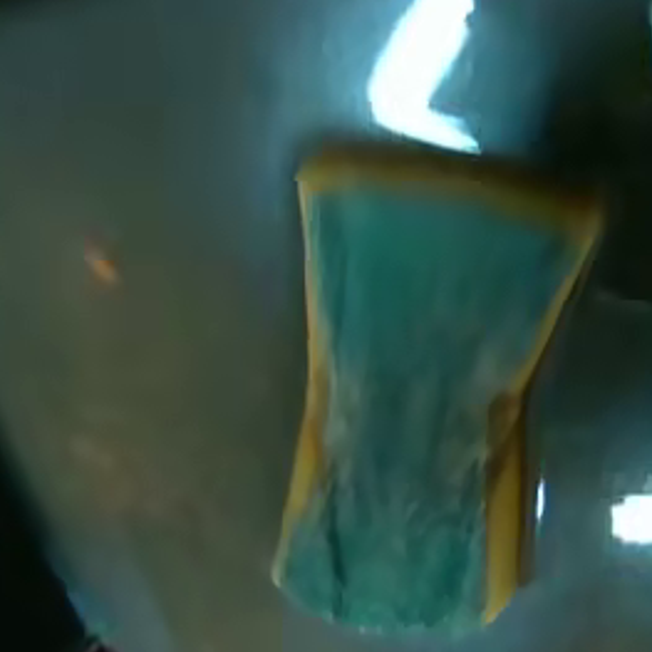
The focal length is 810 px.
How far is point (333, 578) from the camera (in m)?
0.173
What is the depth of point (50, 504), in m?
0.215
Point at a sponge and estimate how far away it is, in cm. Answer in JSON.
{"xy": [415, 390], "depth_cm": 15.3}
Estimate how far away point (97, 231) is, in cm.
17.8
